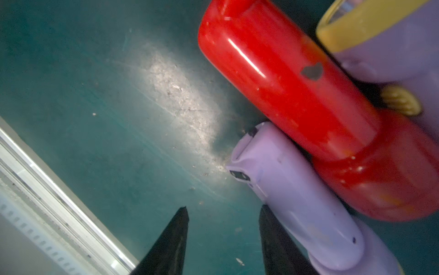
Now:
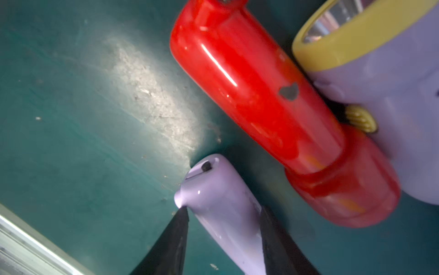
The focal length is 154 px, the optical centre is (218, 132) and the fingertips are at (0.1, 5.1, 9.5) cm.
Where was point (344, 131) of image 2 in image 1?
[380, 114]
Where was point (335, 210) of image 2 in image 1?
[369, 200]
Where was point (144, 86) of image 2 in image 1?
[175, 82]
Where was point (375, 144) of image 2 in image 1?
[420, 128]
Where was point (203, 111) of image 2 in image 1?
[228, 103]
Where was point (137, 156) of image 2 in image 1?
[169, 146]
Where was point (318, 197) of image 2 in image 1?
[349, 185]
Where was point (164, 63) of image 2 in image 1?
[192, 60]
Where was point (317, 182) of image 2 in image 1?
[347, 169]
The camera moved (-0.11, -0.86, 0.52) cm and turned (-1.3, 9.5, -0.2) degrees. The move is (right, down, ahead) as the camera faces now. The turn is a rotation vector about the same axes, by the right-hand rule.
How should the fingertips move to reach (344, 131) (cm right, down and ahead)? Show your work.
Same point in image 1: (380, 114)
Lens distortion: small
With the camera's turn undone = (380, 114) rotated by (1.3, -9.5, 0.2) degrees = (334, 114)
Parallax in y = 114 - 131 = -17 px
Pixels from centre = 114 - 132 = -18 px
Depth = (focal length * move down - pixels from centre * move ahead) / parallax = (154 * (-0.86) - (-18) * 0.52) / (-17) = (-132.44 - (-9.36)) / (-17) = -123.08 / (-17) = 7.2 cm
Right of the camera = (x - centre x) * depth / focal length = (344 - 218) * 7.2 / 154 = 5.9 cm
Down from the camera = (y - centre y) * depth / focal length = (131 - 132) * 7.2 / 154 = 0.0 cm
From the fingertips = (right, down, depth) - fingertips = (5.9, 0.0, 7.2) - (0.1, 5.1, 9.5) = (5.8, -5.1, -2.3) cm
Between the fingers? no
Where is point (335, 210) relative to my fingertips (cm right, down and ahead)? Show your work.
Same point in image 1: (369, 200)
Lens distortion: small
With the camera's turn undone = (369, 200) rotated by (1.3, -9.5, 0.2) degrees = (324, 188)
Parallax in y = 188 - 210 = -22 px
Pixels from centre = 188 - 132 = 56 px
Depth = (focal length * move down - pixels from centre * move ahead) / parallax = (154 * (-0.86) - 56 * 0.52) / (-22) = (-132.44 - 29.12) / (-22) = -161.56 / (-22) = 7.3 cm
Right of the camera ≈ 5.6 cm
Down from the camera ≈ 3.4 cm
From the fingertips = (right, down, depth) - fingertips = (5.6, 3.4, 7.3) - (0.1, 5.1, 9.5) = (5.5, -1.7, -2.2) cm
Between the fingers? no
